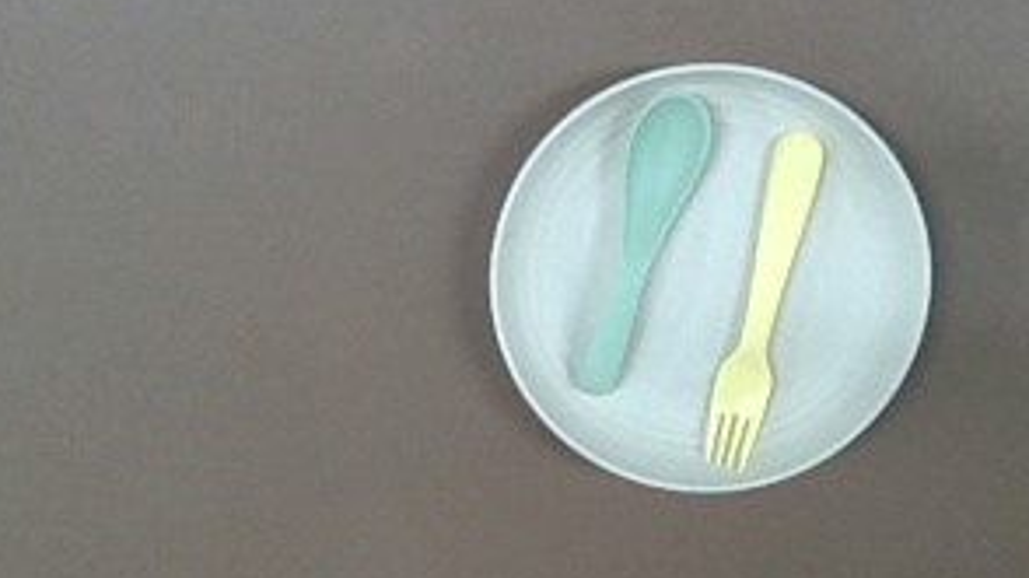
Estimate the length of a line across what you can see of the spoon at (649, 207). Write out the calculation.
True size ≈ 14.4 cm
Opposite edges: (588, 390), (686, 97)
Size in pixels = √((686 − 588)² + (390 − 97)²) = 309 px
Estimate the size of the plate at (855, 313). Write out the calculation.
True size ≈ 20.1 cm
Opposite edges: (491, 278), (929, 278)
Size in pixels = 929 − 491 = 438 px
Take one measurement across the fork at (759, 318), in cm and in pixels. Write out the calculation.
True size ≈ 16.3 cm
Opposite edges: (722, 468), (806, 132)
Size in pixels = √((806 − 722)² + (468 − 132)²) = 346 px
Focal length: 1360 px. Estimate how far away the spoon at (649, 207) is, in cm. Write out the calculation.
Depth = focal length × true size / size in pixels = 1360 × 14.4 / 309 = 63.4 cm
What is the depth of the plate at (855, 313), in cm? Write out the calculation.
Depth = focal length × true size / size in pixels = 1360 × 20.1 / 438 = 62.4 cm
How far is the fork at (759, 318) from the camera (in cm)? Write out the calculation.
Depth = focal length × true size / size in pixels = 1360 × 16.3 / 346 = 64.1 cm
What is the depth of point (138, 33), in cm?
62.4
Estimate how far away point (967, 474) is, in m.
0.650
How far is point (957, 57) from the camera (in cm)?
61.7
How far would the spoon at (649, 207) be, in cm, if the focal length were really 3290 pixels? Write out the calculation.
Depth = focal length × true size / size in pixels = 3290 × 14.4 / 309 = 153.3 cm
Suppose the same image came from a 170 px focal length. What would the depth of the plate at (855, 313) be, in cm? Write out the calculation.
Depth = focal length × true size / size in pixels = 170 × 20.1 / 438 = 7.8 cm
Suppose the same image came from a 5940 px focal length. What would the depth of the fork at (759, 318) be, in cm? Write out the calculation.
Depth = focal length × true size / size in pixels = 5940 × 16.3 / 346 = 279.8 cm
